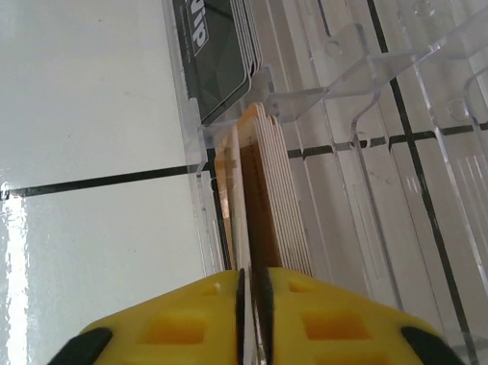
left or right for the dark green VIP card at column 214, row 41

For the dark green VIP card at column 214, row 41, it's left.

End effector frame, image vertical: up or down toward the dark green VIP card at column 214, row 41?

I'd say up.

Checking: how far is the dark green VIP card at column 214, row 41 from my camera right now?

5.7 inches, roughly.

